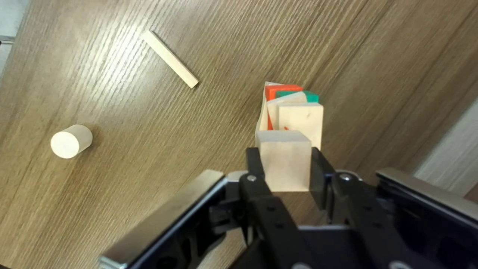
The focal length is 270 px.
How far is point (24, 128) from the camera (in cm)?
30.7
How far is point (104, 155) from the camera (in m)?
0.32
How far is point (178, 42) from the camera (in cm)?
28.3
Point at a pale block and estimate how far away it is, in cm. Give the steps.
Pixel: (284, 146)
Endpoints: (283, 130), (283, 191)
Size in pixels = 191 − 130 = 61 px
Physical size ≈ 3.8 cm
Depth = focal length × physical size / size in pixels = 270 × 3.8 / 61 = 16.8 cm
